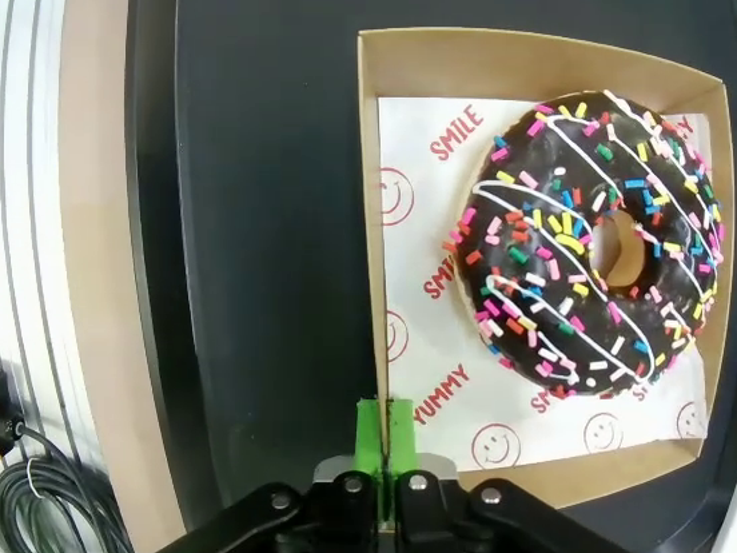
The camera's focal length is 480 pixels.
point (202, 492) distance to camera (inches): 6.6
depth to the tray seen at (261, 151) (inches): 6.1
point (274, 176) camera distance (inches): 6.1
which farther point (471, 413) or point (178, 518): point (178, 518)
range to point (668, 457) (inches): 5.8
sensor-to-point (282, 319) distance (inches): 6.4
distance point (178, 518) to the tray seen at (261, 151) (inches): 5.9
